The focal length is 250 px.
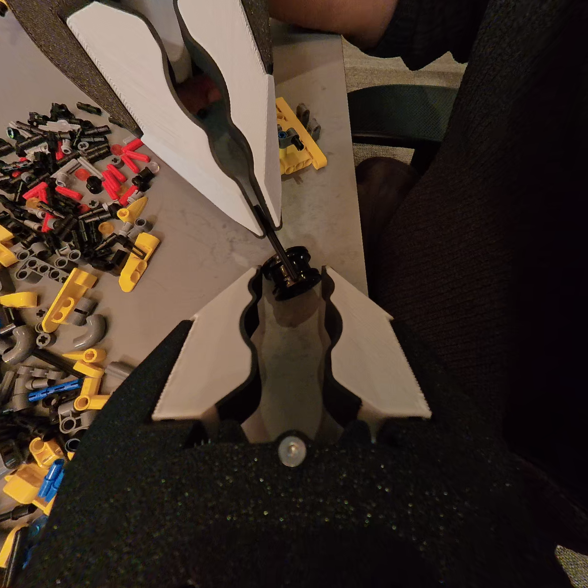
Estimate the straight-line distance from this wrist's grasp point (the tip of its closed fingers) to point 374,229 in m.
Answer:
0.16

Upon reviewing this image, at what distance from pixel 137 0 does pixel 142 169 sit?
0.09 metres

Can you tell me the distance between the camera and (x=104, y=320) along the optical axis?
0.486ft

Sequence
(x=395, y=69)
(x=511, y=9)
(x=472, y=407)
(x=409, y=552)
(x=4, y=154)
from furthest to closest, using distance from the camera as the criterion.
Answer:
1. (x=395, y=69)
2. (x=4, y=154)
3. (x=511, y=9)
4. (x=472, y=407)
5. (x=409, y=552)

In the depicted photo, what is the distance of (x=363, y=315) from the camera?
3.80 inches

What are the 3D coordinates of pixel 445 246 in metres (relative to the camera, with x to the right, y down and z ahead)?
(0.110, -0.035, 0.179)

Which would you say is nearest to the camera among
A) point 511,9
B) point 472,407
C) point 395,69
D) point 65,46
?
point 472,407

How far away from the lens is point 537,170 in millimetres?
137

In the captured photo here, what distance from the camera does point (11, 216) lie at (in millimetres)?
162

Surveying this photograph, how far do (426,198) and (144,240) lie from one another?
0.702ft

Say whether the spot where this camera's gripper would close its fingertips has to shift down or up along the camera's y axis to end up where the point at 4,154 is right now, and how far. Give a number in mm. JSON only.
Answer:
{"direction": "up", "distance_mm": 84}

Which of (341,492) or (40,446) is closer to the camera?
(341,492)

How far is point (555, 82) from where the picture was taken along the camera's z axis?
132 millimetres

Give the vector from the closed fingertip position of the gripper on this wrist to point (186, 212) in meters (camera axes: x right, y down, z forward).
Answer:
(-0.074, -0.042, 0.019)

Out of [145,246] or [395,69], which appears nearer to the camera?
[145,246]

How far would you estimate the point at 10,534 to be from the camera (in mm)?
113

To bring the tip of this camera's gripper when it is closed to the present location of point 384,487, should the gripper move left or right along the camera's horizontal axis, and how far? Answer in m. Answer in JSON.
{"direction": "right", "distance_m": 0.017}

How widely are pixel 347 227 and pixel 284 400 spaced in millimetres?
122

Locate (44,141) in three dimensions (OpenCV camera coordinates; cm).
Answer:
(-17.5, -10.7, 17.3)

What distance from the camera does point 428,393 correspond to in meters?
0.07

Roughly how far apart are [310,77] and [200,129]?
167 mm

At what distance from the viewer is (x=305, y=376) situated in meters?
0.15

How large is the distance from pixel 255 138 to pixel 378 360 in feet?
0.35

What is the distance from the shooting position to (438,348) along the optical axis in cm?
17.3

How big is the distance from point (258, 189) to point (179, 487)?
0.11m

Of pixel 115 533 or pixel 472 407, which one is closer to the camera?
pixel 115 533

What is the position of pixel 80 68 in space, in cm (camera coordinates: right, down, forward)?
(-8.0, -8.4, 9.2)
